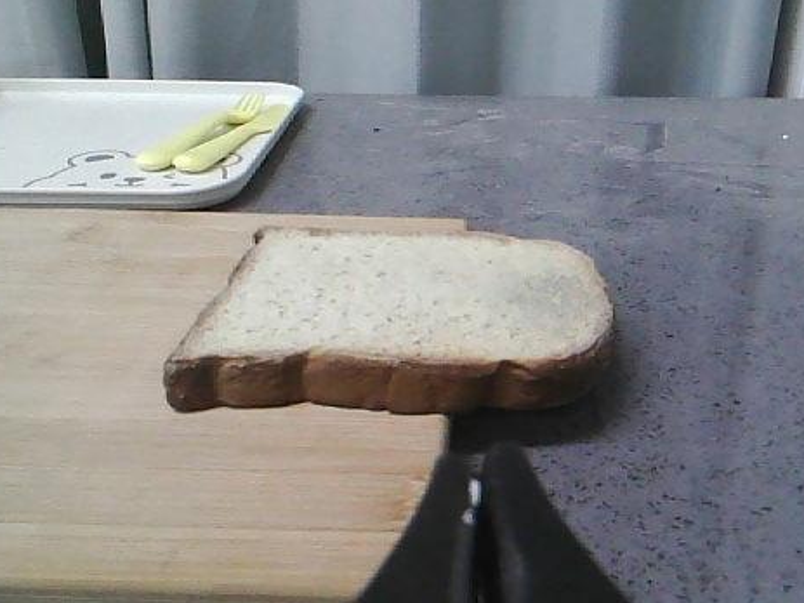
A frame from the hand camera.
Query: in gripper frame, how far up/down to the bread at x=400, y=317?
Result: 4.1cm down
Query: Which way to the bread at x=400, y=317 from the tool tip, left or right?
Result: left
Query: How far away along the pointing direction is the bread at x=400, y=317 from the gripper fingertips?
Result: 16.5cm
